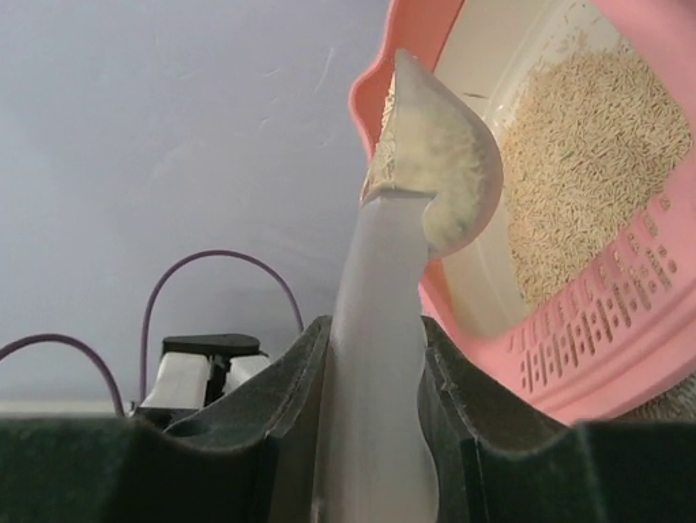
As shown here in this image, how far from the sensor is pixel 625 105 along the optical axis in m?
0.353

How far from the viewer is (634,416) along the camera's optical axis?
332 millimetres

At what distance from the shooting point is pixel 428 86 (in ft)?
0.585

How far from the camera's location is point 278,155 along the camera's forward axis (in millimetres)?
712

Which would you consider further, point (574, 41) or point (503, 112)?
point (503, 112)

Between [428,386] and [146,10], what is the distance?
24.65 inches

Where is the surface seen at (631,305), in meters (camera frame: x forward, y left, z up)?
(0.237, -0.130, -0.020)

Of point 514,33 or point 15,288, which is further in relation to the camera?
point 15,288

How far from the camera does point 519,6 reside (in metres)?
0.444

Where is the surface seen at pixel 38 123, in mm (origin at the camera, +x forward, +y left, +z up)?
(634, 356, 160)

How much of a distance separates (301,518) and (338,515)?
16mm

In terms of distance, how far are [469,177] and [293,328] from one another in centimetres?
71.1

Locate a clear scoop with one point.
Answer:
(380, 379)

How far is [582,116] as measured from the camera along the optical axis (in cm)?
38.6

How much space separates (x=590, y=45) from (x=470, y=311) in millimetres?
227

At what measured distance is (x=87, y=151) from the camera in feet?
2.166

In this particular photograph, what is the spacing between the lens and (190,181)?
27.69 inches

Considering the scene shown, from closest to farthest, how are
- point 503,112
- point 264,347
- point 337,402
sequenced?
1. point 337,402
2. point 503,112
3. point 264,347
